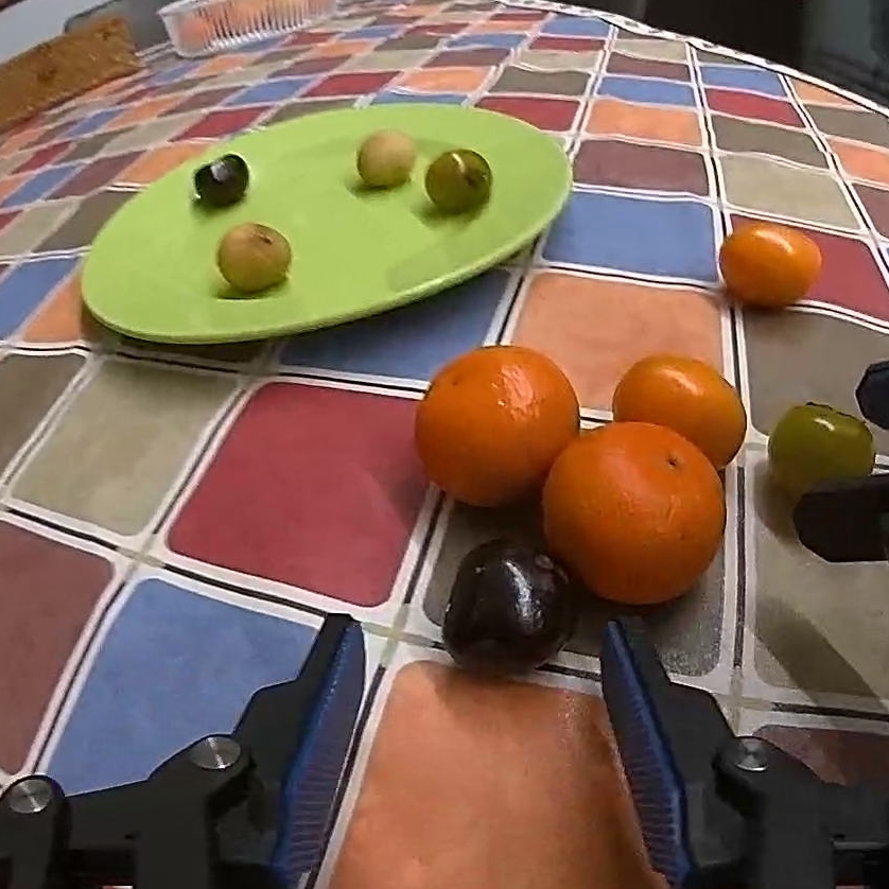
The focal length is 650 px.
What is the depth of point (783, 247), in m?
0.198
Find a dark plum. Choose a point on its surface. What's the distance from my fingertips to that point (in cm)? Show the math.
Where the fingertips would meet: at (480, 635), depth ≈ 13.1 cm
Dark plum: at (509, 607), depth ≈ 12.5 cm
Forward = object depth − fingertip depth = 12.5 − 13.1 = -0.6 cm
Right of the fingertips ≈ 0.6 cm
Down from the fingertips ≈ -0.7 cm
Total distance = √(forward² + right² + down²) = √((-0.6)² + 0.6² + (-0.7)²) = 1.1 cm
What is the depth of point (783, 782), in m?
0.068
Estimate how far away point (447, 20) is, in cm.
62.4
